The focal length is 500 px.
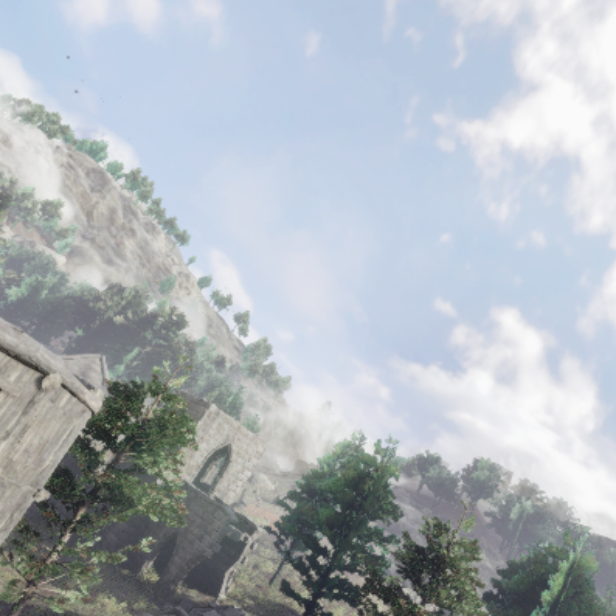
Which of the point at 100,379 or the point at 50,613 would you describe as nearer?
the point at 50,613

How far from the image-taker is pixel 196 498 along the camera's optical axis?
96.8 feet

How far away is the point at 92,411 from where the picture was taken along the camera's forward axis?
51.3 ft

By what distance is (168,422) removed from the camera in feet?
63.3

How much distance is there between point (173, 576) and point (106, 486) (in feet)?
39.5

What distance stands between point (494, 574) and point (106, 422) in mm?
74196

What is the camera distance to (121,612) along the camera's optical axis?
23.0 metres

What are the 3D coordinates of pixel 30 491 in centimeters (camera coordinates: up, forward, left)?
(-499, 1466, 730)

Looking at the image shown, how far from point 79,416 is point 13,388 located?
11.7 feet

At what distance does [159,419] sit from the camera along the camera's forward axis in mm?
18857

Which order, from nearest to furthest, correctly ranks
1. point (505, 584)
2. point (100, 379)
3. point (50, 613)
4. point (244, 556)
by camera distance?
point (50, 613), point (505, 584), point (244, 556), point (100, 379)

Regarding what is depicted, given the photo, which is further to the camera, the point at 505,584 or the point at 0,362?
the point at 505,584

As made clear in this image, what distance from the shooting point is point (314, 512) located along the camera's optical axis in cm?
2593

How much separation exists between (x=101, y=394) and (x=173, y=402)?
347cm

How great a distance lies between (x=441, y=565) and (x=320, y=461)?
2778 cm

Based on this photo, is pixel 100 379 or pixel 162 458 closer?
pixel 162 458

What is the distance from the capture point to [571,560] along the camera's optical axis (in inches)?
913

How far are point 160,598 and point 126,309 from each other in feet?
154

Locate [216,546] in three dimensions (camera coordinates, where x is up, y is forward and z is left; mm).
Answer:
(-12401, 26538, 4440)

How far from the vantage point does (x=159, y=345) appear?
6730 centimetres

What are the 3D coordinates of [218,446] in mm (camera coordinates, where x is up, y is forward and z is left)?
(-8977, 33120, 5438)

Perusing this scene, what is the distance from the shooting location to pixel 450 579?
1714 cm

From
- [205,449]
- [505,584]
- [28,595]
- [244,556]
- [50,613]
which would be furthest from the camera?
[205,449]
